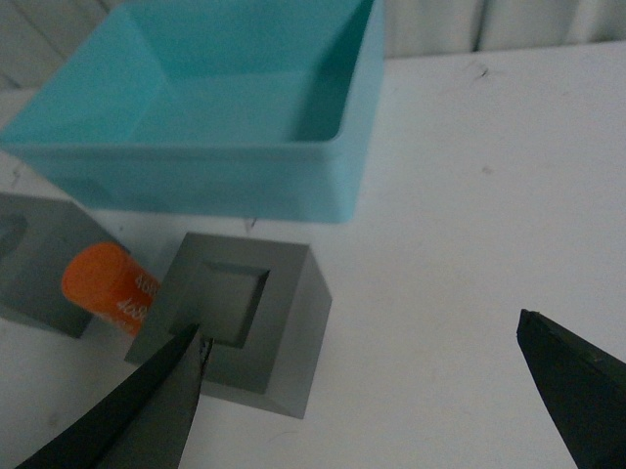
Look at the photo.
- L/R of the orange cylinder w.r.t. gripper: left
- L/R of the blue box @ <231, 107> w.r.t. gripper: left
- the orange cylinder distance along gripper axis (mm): 133
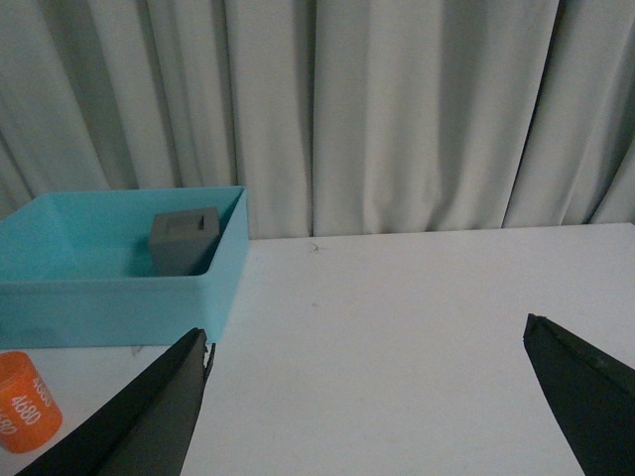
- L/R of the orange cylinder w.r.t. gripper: left
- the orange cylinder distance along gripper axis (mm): 144
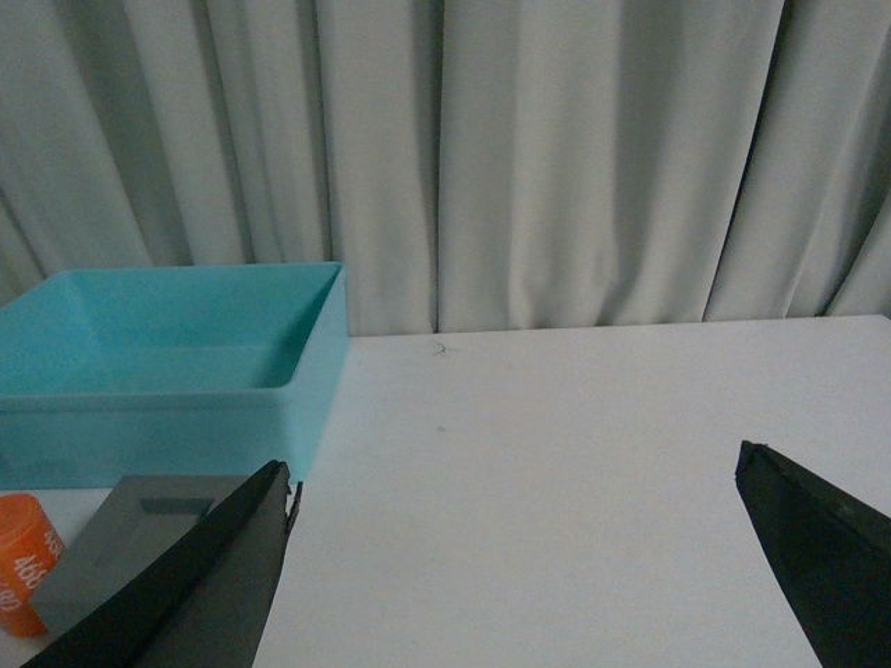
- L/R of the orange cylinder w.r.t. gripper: left
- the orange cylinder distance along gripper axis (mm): 147
